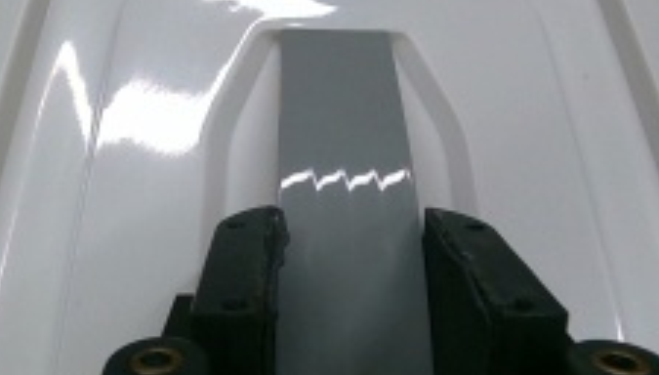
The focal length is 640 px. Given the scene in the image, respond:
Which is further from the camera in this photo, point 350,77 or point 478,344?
point 350,77

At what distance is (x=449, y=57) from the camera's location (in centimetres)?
14.0

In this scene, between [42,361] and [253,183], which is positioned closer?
[42,361]

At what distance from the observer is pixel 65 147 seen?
0.399 ft

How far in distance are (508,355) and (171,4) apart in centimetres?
11.4

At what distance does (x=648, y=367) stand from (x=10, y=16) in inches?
5.30

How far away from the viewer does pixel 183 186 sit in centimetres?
11.5

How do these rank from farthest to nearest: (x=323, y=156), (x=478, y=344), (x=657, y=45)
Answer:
(x=657, y=45) > (x=323, y=156) > (x=478, y=344)

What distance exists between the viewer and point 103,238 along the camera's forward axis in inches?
4.24

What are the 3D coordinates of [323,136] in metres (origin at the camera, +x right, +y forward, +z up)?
(-0.001, 0.107, 0.008)

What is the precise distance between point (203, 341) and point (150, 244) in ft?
0.128

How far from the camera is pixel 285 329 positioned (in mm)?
90

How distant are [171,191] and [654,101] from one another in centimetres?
9.5

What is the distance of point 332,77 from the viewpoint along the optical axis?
119 millimetres

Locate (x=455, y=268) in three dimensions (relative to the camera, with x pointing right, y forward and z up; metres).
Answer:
(0.017, 0.085, -0.011)

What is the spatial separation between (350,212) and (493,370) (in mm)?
35

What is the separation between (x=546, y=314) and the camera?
0.235 feet

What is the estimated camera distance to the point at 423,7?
152 millimetres

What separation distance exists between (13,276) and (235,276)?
47mm

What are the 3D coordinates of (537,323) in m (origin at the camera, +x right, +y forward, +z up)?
(0.023, 0.072, -0.015)

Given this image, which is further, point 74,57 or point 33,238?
point 74,57

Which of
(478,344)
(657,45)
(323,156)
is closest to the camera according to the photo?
(478,344)

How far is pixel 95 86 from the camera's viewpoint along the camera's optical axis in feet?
0.435
